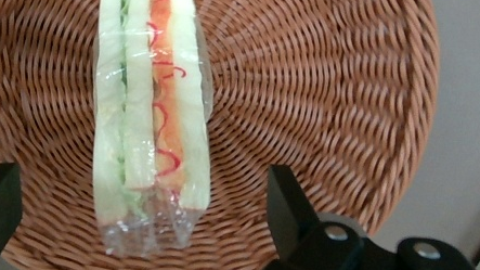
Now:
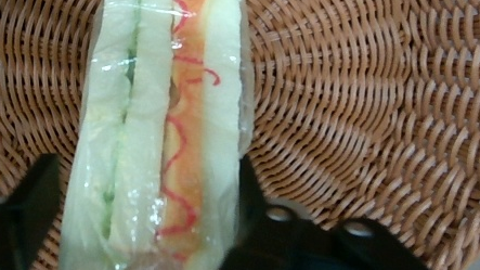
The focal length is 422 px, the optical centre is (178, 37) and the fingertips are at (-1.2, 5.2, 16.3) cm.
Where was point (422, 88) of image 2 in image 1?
[352, 62]
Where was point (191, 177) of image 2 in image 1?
[174, 137]
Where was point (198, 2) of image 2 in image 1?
[164, 23]
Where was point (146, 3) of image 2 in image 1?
[128, 29]
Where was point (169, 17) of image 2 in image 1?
[145, 36]
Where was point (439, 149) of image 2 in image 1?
[371, 105]
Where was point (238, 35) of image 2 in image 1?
[195, 40]
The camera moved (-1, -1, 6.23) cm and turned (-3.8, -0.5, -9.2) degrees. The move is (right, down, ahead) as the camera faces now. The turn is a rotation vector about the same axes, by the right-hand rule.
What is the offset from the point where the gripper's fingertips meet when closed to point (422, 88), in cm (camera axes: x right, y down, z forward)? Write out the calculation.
Match in image 1: (352, 62)
Lens distortion: small
Corrected for the turn = (352, 62) rotated by (3.8, 0.5, 9.2) degrees = (352, 62)
Disparity in x = 352 - 422 = -70 px
Pixels from centre = 352 - 178 = 174 px
Depth = (focal length × move right - pixels from centre × move ahead) / disparity = (422 × (-1) - 174 × 6.23) / (-70) = (-422 - 1084.02) / (-70) = -1506.02 / (-70) = 21.5 cm
Right of the camera = (x - centre x) × depth / focal length = (422 - 178) × 21.5 / 422 = 12.4 cm
Down from the camera = (y - centre y) × depth / focal length = (88 - 37) × 21.5 / 422 = 2.6 cm
Offset = (right, down, depth) - fingertips = (12.4, 2.6, 21.5) - (-1.2, 5.2, 16.3) = (13.6, -2.6, 5.2) cm
Between the fingers? no
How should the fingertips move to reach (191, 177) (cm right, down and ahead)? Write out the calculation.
Match in image 1: (174, 137)
Lens distortion: small
Corrected for the turn = (174, 137) rotated by (3.8, 0.5, 9.2) degrees = (164, 106)
Disparity in y = 106 - 177 = -71 px
Pixels from centre = 106 - 37 = 69 px
Depth = (focal length × move down - pixels from centre × move ahead) / disparity = (422 × (-1) - 69 × 6.23) / (-71) = (-422 - 429.87) / (-71) = -851.87 / (-71) = 12.0 cm
Right of the camera = (x - centre x) × depth / focal length = (191 - 178) × 12.0 / 422 = 0.4 cm
Down from the camera = (y - centre y) × depth / focal length = (177 - 37) × 12.0 / 422 = 4.0 cm
Offset = (right, down, depth) - fingertips = (0.4, 4.0, 12.0) - (-1.2, 5.2, 16.3) = (1.6, -1.2, -4.3) cm
Between the fingers? no
